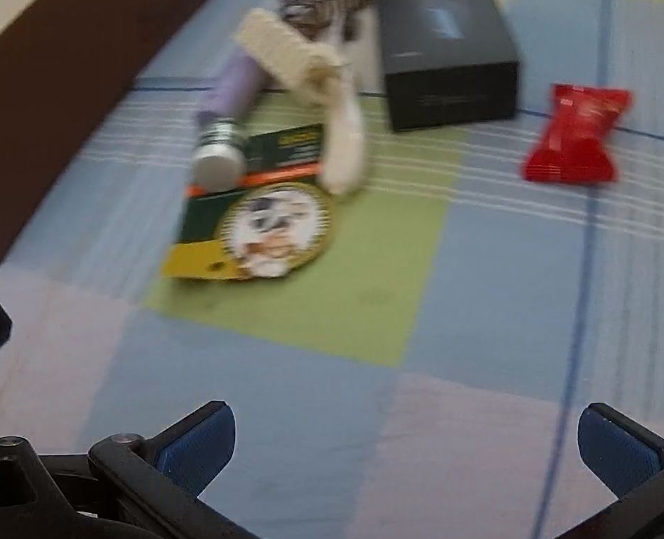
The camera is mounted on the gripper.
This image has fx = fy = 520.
which nearer the black box vs point x=412, y=450 = Point x=412, y=450.
depth at the checked tablecloth @ x=479, y=301 = 23.8 cm.
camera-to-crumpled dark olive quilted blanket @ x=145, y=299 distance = Crumpled dark olive quilted blanket not found.
